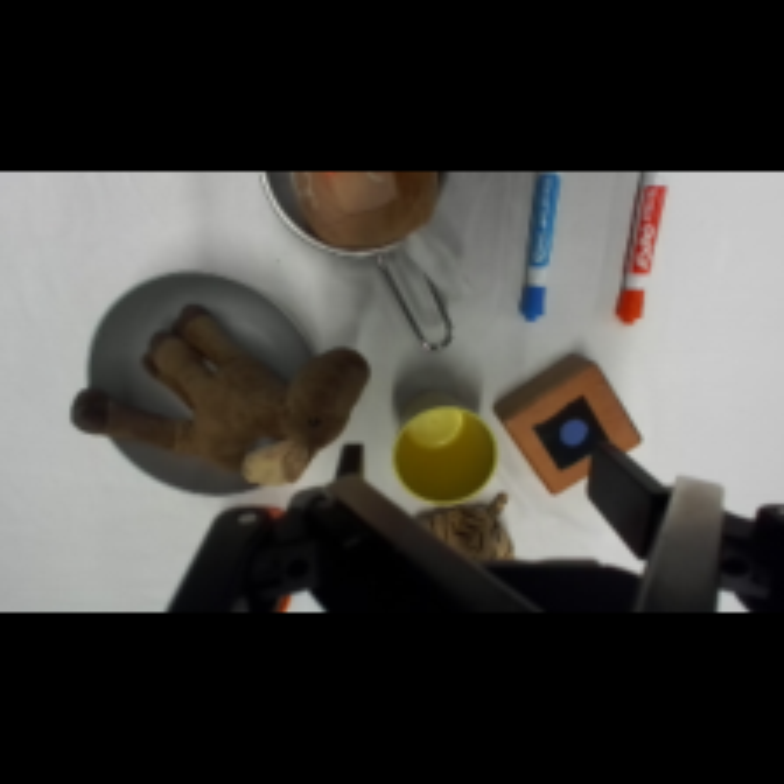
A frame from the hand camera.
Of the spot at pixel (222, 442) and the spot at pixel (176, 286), the spot at pixel (176, 286) is lower.
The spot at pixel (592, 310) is 0 centimeters above the table.
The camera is 38 centimeters above the table.
